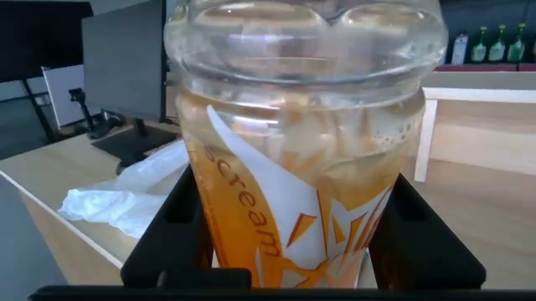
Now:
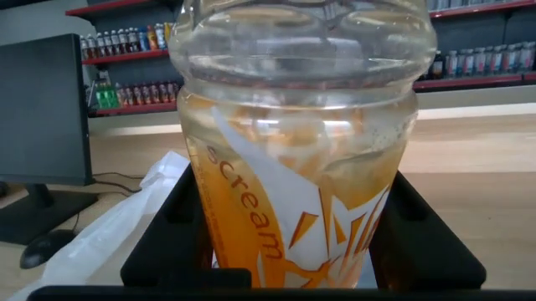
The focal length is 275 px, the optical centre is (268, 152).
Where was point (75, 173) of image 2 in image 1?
[154, 112]
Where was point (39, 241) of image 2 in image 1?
[130, 158]
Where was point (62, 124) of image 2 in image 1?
[149, 73]
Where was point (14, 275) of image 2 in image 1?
[112, 177]
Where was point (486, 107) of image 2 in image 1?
out of view
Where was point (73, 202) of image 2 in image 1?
[159, 137]
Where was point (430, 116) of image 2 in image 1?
[485, 98]
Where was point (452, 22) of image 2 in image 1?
out of view
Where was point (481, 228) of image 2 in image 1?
[515, 235]
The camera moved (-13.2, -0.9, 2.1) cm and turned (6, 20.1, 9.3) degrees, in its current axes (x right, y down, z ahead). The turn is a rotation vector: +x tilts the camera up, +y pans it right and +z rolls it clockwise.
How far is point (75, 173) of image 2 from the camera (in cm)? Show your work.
In image 1: (154, 112)
Lens distortion: small
With the camera's turn undone = (154, 112) rotated by (-6, -20.1, -9.3) degrees = (13, 168)
Shift in x = 13 - 75 = -62 px
Pixels from centre = 13 - 268 = -255 px
Depth = (focal length * move right - pixels from centre * move ahead) / shift = (275 * (-13.2) - (-255) * 2.1) / (-62) = (-3630 - (-535.5)) / (-62) = -3094.5 / (-62) = 49.9 cm
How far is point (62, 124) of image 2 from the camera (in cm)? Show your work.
In image 1: (149, 73)
Lens distortion: small
With the camera's turn undone = (149, 73) rotated by (-6, -20.1, -9.3) degrees = (0, 121)
Shift in x = 0 - 62 = -62 px
Pixels from centre = 0 - 268 = -268 px
Depth = (focal length * move right - pixels from centre * move ahead) / shift = (275 * (-13.2) - (-268) * 2.1) / (-62) = (-3630 - (-562.8)) / (-62) = -3067.2 / (-62) = 49.5 cm
